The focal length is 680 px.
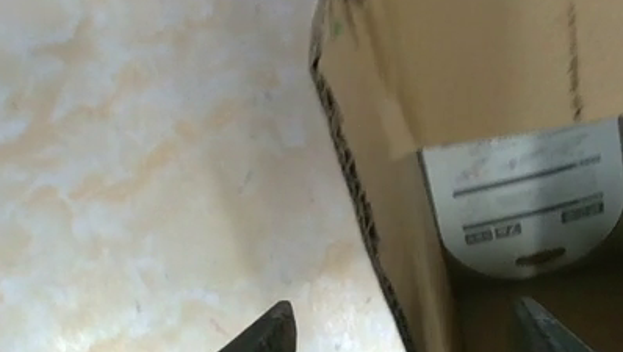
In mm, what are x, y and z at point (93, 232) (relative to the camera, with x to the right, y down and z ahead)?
(-91, 25, 300)

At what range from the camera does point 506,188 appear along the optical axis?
0.212 metres

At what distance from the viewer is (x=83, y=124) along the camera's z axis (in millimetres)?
298

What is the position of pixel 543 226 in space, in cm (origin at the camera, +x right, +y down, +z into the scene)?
(7.8, 1.7, 21.8)

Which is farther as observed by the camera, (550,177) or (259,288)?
(259,288)

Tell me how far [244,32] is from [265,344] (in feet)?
0.752

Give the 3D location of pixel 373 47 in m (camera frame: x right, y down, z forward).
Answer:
(0.014, -0.027, 0.146)

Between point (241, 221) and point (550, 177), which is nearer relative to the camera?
point (550, 177)

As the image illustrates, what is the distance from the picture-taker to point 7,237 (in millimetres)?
289

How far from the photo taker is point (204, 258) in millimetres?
318

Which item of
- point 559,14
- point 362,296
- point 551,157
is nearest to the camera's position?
point 559,14

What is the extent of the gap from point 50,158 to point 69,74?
0.035 m

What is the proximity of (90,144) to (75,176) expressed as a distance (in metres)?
0.014

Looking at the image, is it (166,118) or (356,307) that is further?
(356,307)

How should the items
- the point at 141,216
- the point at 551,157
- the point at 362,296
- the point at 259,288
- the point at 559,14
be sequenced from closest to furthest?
the point at 559,14
the point at 551,157
the point at 141,216
the point at 259,288
the point at 362,296

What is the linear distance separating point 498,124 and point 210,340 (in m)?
0.211

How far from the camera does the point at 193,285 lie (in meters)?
0.317

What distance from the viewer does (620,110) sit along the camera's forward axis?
0.482 feet

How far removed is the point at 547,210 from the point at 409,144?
8.5 centimetres

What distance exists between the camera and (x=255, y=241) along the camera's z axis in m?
0.327

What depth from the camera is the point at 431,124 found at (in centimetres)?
15.3

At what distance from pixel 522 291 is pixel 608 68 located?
10.5 centimetres

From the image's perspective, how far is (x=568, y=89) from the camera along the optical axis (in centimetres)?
14.6
